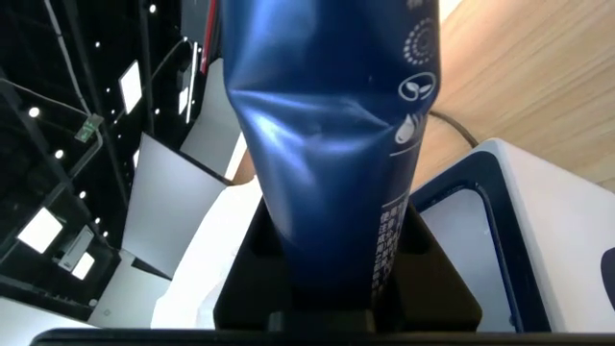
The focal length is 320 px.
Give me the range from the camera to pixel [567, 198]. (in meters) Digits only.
0.11
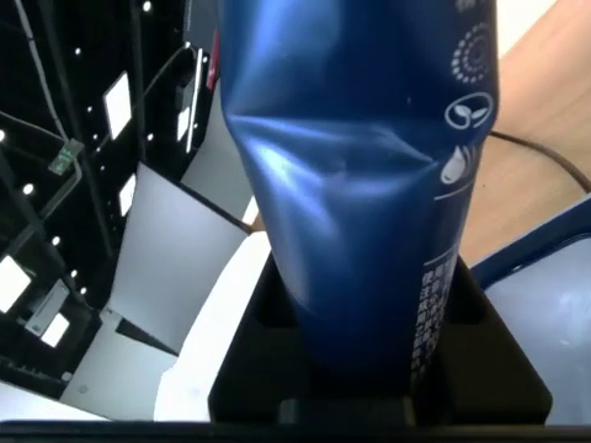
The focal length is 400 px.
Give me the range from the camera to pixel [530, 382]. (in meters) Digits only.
0.07
